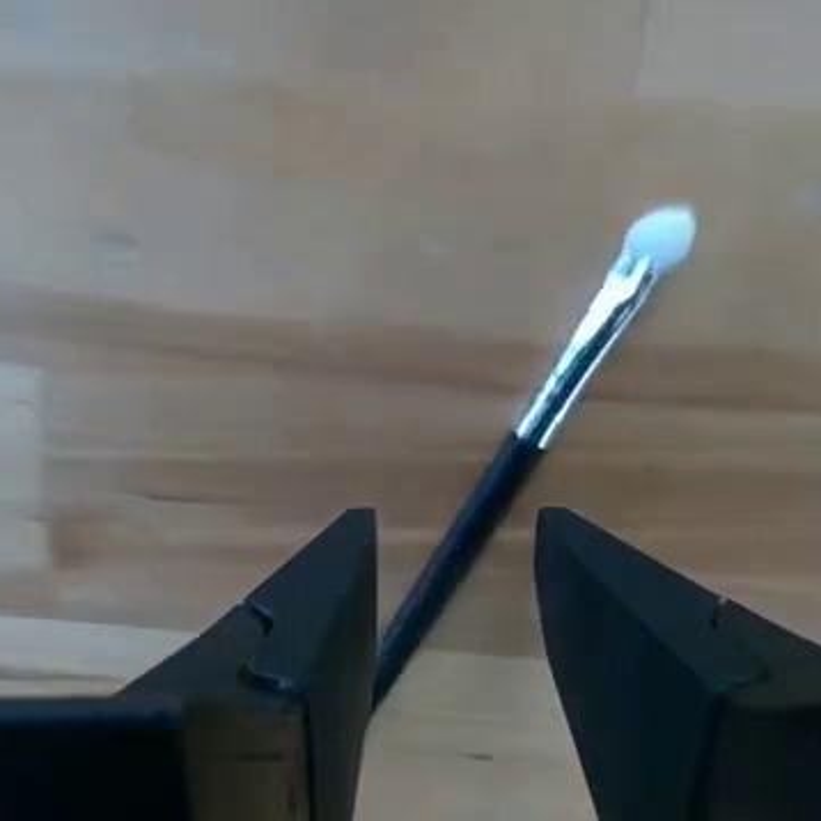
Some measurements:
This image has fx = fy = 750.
Q1. Lateral shift needed to align the end effector with the brush at 565,397?
A1. right: 1.5 cm

Q2. From the fingertips, how far forward (along the gripper axis) is the brush at 565,397?
A2. 1.1 cm

Q3. Determine the vertical component, in the gripper camera image, of the brush at 565,397's offset from the gripper's pointing line.
A3. up: 1.7 cm

